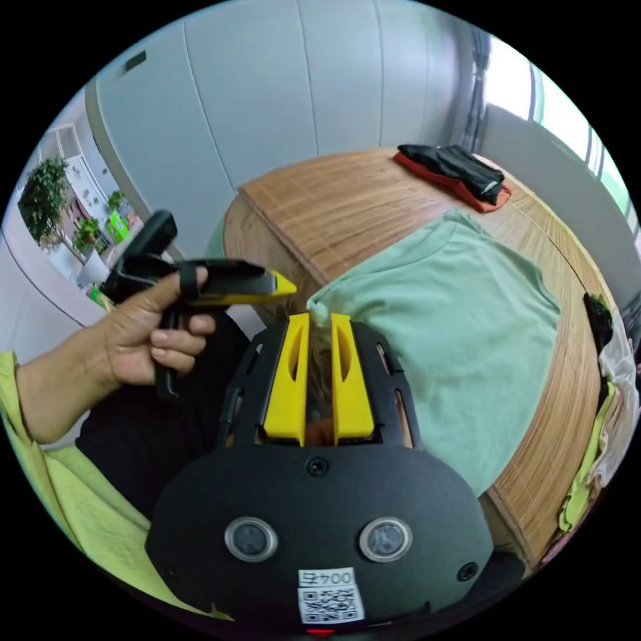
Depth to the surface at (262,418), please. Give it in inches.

2.5 in

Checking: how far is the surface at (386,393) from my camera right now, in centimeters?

7.2 cm

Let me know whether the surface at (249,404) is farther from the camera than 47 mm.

Yes

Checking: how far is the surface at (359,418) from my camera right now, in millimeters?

64 mm

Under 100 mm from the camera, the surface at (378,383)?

Yes

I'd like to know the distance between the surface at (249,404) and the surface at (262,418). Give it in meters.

0.009 m

